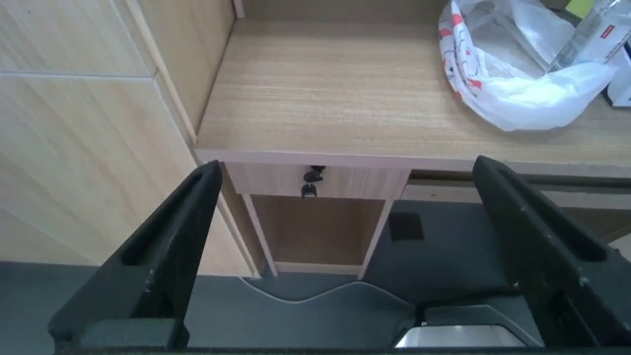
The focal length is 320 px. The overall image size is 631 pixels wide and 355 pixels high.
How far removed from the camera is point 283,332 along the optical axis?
988mm

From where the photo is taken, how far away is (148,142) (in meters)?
0.460

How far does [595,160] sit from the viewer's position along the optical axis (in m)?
0.451

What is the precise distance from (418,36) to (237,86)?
346mm

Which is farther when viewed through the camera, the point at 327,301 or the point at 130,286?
the point at 327,301

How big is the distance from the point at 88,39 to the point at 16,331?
1.112 metres

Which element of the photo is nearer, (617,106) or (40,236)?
(617,106)

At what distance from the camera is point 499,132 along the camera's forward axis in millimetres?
475

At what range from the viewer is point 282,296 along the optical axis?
3.448ft

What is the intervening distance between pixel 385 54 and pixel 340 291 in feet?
2.465

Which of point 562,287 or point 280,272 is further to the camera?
point 280,272

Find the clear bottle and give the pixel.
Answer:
(590, 32)

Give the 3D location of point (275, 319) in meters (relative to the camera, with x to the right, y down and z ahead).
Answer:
(-0.117, 0.411, 1.009)

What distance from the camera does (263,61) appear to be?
0.552m

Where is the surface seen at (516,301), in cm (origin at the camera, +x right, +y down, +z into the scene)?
(64.7, 36.7, 104.2)

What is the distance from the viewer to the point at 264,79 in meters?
0.528

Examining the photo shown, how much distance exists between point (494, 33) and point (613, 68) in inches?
8.86

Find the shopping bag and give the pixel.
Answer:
(493, 73)

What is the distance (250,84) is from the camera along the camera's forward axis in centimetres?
52.0
